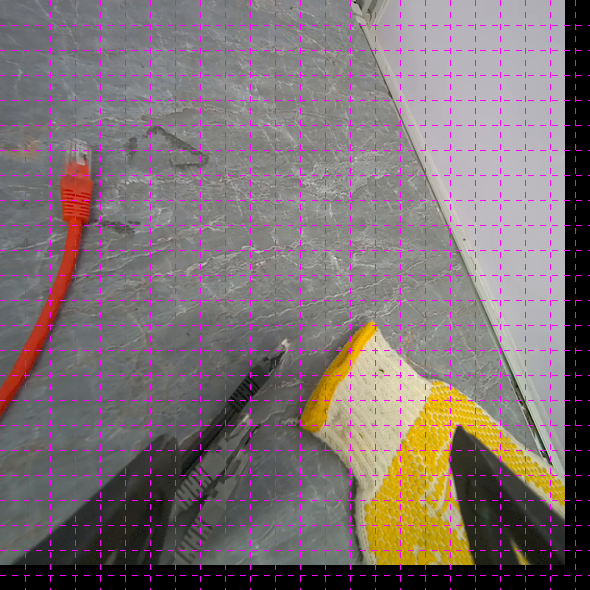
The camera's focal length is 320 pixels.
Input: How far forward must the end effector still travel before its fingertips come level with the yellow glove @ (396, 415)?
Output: 71 mm
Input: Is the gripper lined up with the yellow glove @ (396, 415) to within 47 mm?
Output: No
